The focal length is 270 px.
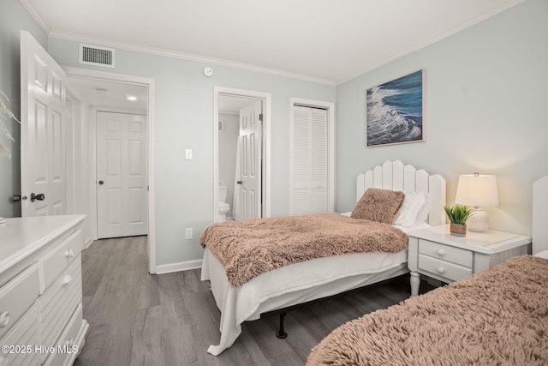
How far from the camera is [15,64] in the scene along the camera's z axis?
6.68ft

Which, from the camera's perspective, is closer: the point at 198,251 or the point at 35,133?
the point at 35,133

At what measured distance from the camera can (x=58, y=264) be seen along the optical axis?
1.29m

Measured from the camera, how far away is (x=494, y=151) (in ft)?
7.39

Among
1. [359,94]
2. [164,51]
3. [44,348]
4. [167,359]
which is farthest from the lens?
[359,94]

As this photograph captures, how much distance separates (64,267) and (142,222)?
143 inches

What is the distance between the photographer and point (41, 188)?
2.08m

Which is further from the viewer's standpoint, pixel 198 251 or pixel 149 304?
pixel 198 251

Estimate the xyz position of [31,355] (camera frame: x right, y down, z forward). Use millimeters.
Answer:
(-904, 641, 1014)

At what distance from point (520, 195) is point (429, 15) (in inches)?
64.0

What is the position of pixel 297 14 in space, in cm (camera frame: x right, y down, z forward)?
(20, -141, 228)

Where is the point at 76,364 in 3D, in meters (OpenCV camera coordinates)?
(-1.15, 1.06, 1.58)

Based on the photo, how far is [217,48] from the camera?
2.92 meters

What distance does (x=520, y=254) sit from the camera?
2.01 m

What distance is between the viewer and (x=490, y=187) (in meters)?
2.06

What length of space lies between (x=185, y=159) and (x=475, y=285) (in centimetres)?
280

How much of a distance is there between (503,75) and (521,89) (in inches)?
7.5

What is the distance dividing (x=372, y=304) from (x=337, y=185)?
1988 millimetres

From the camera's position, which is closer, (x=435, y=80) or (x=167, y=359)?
(x=167, y=359)

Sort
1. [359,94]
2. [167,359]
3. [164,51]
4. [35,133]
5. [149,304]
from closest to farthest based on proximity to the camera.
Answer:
[167,359] < [35,133] < [149,304] < [164,51] < [359,94]

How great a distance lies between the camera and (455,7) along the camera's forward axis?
217cm

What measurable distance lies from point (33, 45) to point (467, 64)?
11.3ft

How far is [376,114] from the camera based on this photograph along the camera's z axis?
3.33 m
